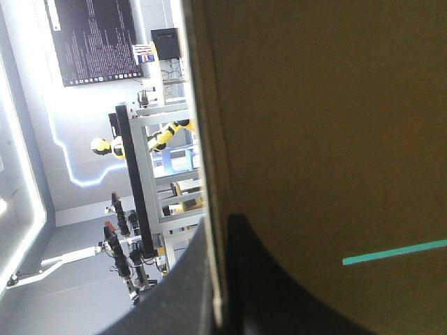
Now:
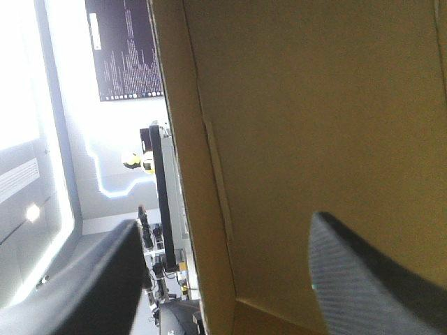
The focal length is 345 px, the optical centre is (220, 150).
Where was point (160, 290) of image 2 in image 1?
[139, 277]
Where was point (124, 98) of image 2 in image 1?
[90, 81]
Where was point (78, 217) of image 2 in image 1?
[50, 209]
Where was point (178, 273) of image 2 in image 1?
[157, 259]
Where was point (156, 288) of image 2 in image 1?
[134, 276]
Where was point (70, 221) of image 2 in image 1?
[42, 214]
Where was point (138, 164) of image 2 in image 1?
[109, 150]
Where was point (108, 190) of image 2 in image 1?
[80, 180]
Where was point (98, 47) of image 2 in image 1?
[58, 28]
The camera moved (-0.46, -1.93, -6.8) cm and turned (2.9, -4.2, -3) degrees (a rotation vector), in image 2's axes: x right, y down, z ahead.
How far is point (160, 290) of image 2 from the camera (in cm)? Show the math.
Same point in image 1: (139, 277)
Lens distortion: small
With the camera's turn undone = (139, 277) rotated by (-2.9, 4.2, 3) degrees = (157, 291)
Shift in x = 157 - 160 = -3 px, too small to triangulate
Estimated depth ≈ 184.1 cm
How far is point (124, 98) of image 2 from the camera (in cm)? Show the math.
Same point in image 1: (90, 81)
Lens distortion: small
With the camera's turn undone = (90, 81) rotated by (-2.9, 4.2, 3) degrees = (122, 95)
Shift in y = 95 - 98 = -3 px, too small to triangulate
Estimated depth ≈ 484.7 cm
